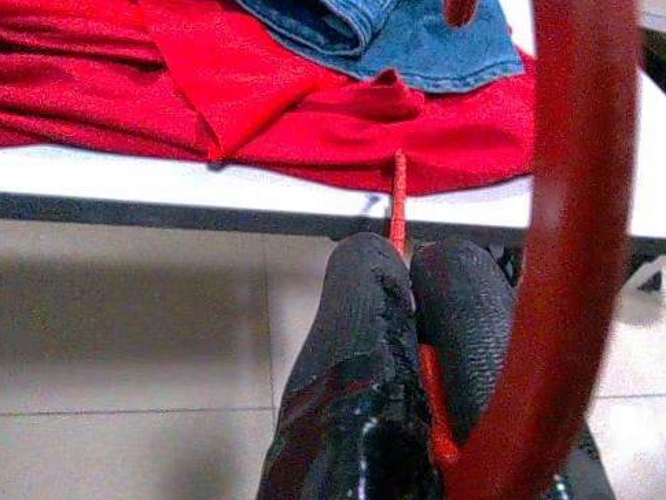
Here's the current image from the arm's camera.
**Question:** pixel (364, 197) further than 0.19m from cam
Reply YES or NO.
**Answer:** YES.

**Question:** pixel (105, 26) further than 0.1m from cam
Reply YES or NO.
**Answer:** YES.

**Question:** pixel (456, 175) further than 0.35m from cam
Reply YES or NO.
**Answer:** NO.

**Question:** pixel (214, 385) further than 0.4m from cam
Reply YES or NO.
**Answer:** YES.

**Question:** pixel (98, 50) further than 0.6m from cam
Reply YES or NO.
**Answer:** NO.

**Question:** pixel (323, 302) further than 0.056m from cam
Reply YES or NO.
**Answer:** YES.

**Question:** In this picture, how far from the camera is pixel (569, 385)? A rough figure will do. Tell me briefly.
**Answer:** Estimated at 0.05m.

